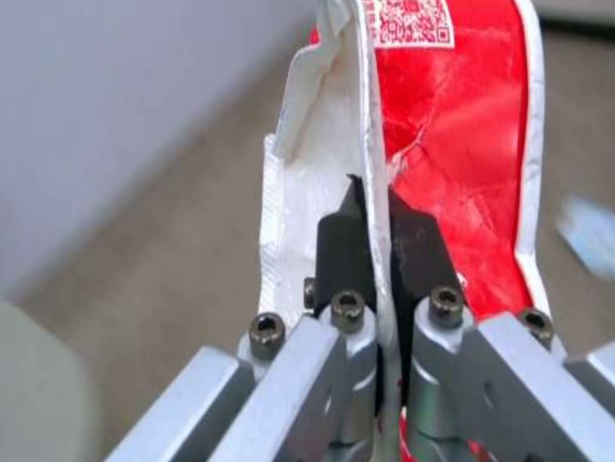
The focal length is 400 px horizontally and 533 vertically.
the point at <44, 126> camera depth: 77 cm
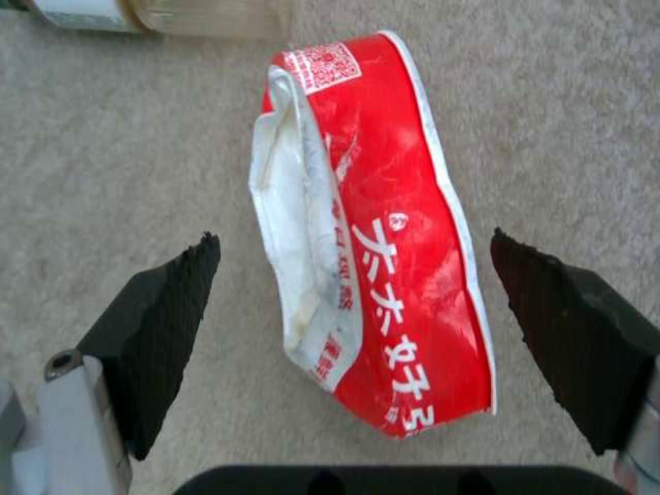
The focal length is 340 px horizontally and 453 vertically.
the point at <223, 378> camera depth: 18 cm
